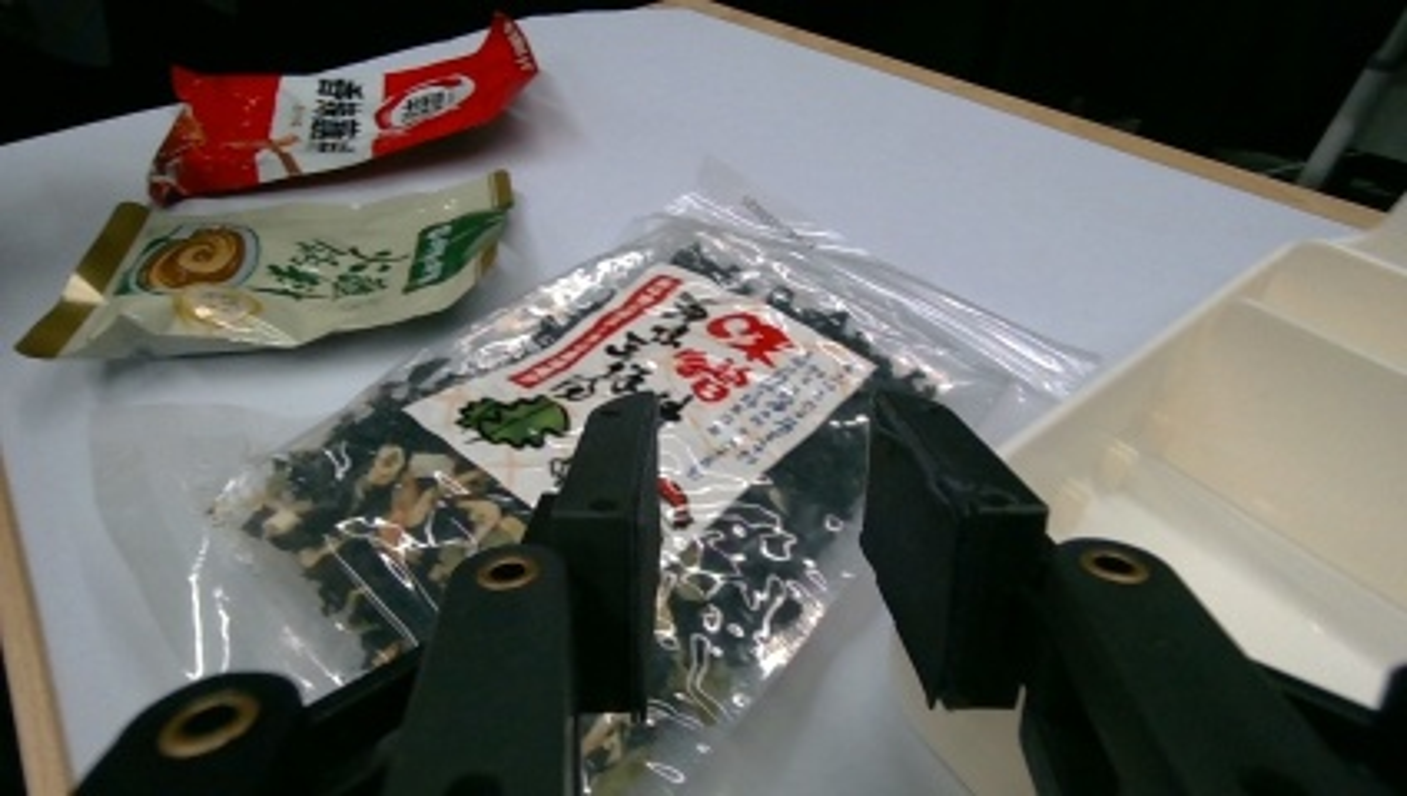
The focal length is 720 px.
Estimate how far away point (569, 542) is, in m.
0.072
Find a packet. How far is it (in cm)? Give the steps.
Position in the image: (267, 276)
Endpoints: (69, 287), (492, 250)
Apparent size = sqrt((492 - 69)^2 + (287 - 250)^2) = 425 px
True size ≈ 16.6 cm
Depth = focal length * true size / apparent size = 720 * 16.6 / 425 = 28.1 cm
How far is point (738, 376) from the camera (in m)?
0.238
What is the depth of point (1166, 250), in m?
0.329
